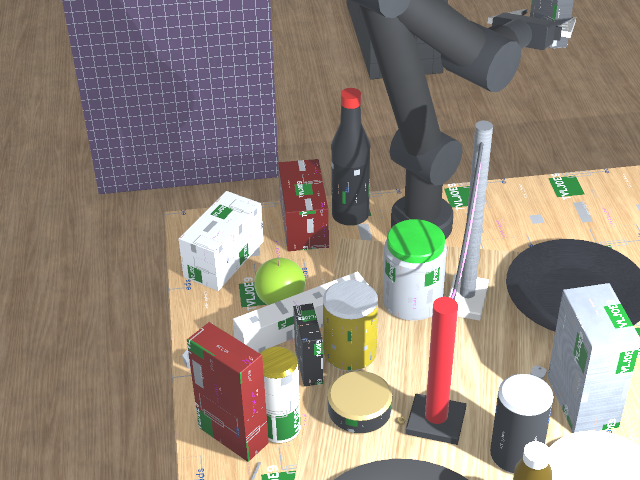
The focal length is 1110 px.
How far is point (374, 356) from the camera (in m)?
1.538
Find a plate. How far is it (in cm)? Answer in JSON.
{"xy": [569, 269], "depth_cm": 167.4}
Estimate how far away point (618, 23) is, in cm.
368.1
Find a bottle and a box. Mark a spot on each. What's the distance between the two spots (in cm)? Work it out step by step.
Bottle: pixel (350, 163), depth ≈ 168.4 cm
Box: pixel (221, 240), depth ≈ 162.3 cm
Difference across the image ≈ 22.4 cm
Depth difference = 168.4 − 162.3 = 6.1 cm
Distance = √(difference across the image² + depth difference²) = √(22.4² + 6.1²) = 23.2 cm
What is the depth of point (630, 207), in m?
1.788
